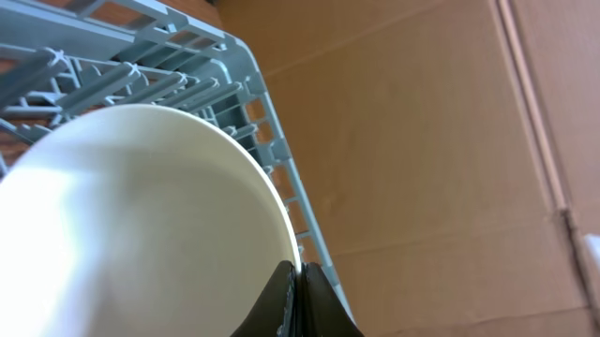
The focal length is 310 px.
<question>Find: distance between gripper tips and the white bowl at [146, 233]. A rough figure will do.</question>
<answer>approx 7 cm</answer>
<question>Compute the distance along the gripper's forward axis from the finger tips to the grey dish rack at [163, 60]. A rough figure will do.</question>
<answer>It's 27 cm.</answer>
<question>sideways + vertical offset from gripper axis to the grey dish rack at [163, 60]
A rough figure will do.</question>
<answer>Move 15 cm left and 4 cm up.</answer>
